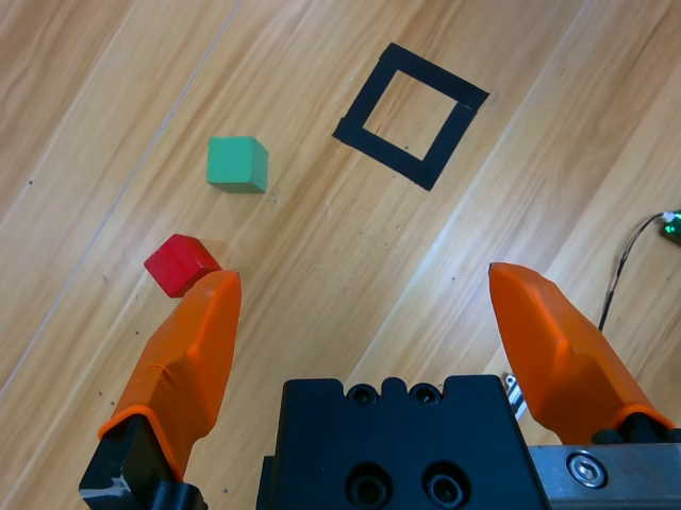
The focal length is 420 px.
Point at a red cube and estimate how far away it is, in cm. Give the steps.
Location: (180, 262)
Endpoints: (158, 284), (204, 246)
Apparent size = sqrt((204 - 158)^2 + (284 - 246)^2) = 60 px
Actual size: about 5.2 cm
Depth = focal length * actual size / apparent size = 420 * 5.2 / 60 = 36.4 cm
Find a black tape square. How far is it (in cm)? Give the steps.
Location: (411, 114)
Endpoints: (361, 87), (458, 141)
Apparent size = sqrt((458 - 361)^2 + (141 - 87)^2) = 111 px
Actual size: about 10.1 cm
Depth = focal length * actual size / apparent size = 420 * 10.1 / 111 = 38.2 cm
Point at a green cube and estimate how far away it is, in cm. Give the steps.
Location: (236, 162)
Endpoints: (208, 164), (268, 164)
Apparent size = 268 - 208 = 60 px
Actual size: about 5.5 cm
Depth = focal length * actual size / apparent size = 420 * 5.5 / 60 = 38.5 cm
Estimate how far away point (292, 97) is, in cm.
39.4
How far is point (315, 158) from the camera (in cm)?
38.6
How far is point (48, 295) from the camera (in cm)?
41.7
